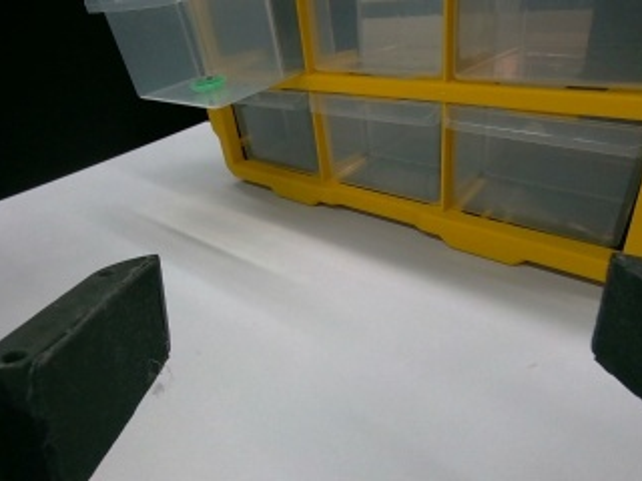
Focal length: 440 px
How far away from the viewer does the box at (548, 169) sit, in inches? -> 10.7 in.
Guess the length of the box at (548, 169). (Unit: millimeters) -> 110 mm end to end.
